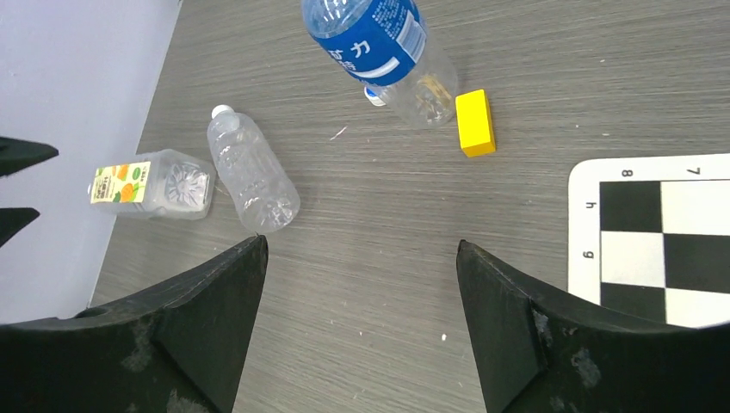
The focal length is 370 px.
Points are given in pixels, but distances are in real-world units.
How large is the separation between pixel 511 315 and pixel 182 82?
66.6 cm

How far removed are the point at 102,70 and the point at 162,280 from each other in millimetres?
409

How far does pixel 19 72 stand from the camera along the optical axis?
21.95 inches

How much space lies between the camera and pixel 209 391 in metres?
0.10

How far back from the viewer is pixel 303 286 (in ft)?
1.29

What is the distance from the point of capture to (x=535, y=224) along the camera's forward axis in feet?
0.97

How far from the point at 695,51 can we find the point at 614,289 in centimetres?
18.3

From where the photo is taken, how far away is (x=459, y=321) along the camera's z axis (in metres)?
0.31

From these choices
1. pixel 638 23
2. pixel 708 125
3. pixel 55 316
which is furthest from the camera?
pixel 55 316

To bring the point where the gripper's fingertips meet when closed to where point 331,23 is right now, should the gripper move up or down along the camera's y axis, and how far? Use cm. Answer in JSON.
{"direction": "up", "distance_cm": 12.8}

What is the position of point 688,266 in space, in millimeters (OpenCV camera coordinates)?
(211, 38, 241)

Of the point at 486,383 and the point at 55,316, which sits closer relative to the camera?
the point at 486,383

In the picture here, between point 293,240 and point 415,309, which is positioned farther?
point 293,240

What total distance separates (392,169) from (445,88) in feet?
0.31

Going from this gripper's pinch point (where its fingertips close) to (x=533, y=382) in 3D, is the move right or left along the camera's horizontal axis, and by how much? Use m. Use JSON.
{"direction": "right", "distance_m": 0.039}

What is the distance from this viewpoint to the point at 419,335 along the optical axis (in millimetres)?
320

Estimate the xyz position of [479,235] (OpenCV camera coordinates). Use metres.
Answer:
(0.095, 0.023, 0.315)

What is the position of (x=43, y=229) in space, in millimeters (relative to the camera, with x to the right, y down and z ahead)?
(-528, 35, 600)

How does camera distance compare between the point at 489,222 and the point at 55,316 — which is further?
the point at 55,316

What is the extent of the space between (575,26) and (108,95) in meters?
0.73

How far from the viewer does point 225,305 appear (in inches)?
4.31

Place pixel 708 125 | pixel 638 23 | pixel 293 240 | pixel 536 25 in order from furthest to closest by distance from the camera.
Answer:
pixel 293 240 > pixel 536 25 > pixel 638 23 > pixel 708 125

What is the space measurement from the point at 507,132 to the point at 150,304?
307mm

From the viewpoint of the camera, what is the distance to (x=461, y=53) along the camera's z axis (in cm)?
36.4

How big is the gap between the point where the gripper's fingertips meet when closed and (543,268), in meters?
0.20

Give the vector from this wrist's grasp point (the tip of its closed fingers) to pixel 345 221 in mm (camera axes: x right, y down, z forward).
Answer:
(-19, -2, 237)

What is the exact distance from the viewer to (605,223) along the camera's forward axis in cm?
26.9
